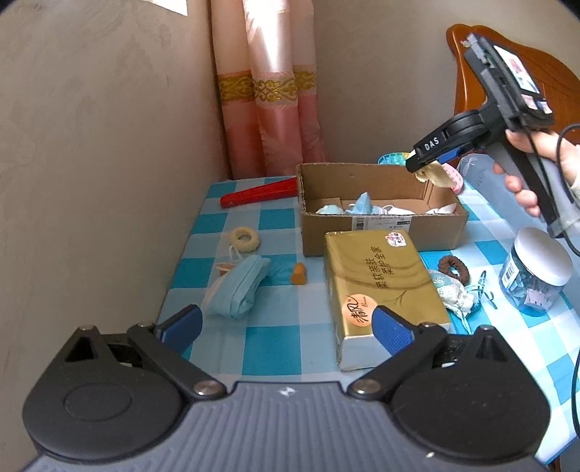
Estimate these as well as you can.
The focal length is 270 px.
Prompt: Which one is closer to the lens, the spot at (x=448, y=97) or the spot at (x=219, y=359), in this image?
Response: I'd say the spot at (x=219, y=359).

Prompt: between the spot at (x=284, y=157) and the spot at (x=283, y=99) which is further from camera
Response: The spot at (x=284, y=157), I'd say.

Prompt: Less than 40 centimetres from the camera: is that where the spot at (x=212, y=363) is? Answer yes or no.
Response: Yes

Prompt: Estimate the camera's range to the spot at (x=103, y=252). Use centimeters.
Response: Around 19.7 centimetres.

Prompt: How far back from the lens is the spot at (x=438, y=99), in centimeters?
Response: Looks like 98.3 centimetres.

